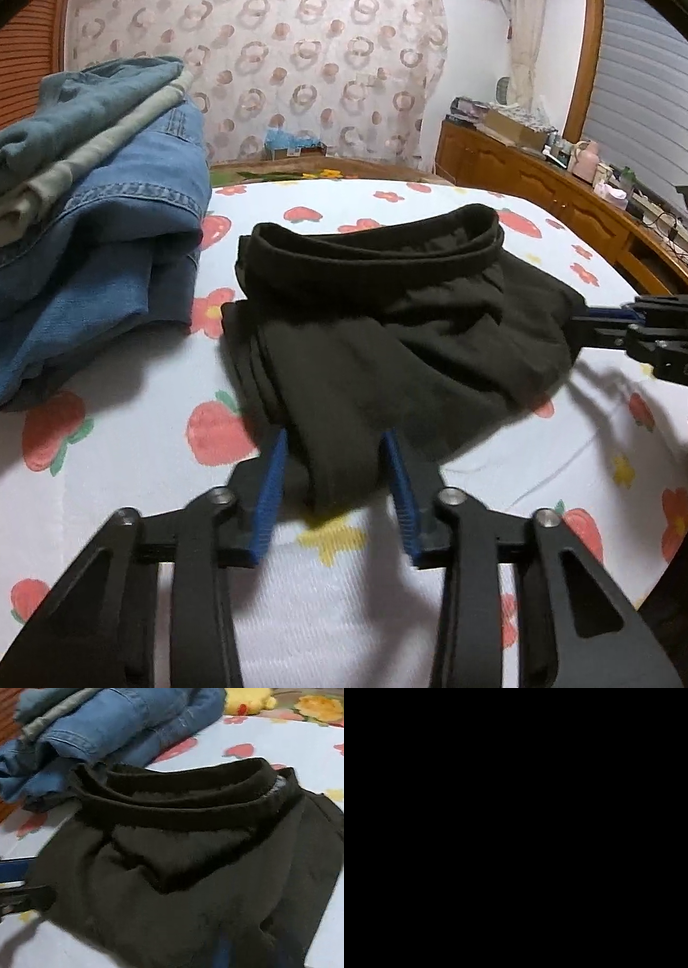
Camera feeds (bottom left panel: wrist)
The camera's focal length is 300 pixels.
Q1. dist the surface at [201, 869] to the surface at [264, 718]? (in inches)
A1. 10.8in

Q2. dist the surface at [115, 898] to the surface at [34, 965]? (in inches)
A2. 3.3in

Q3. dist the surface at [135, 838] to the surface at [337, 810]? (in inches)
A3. 5.3in

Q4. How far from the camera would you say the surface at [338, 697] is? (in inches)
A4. 46.4in

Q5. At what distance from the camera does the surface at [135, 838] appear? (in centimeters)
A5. 21.2cm

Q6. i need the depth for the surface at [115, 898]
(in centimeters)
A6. 19.6cm

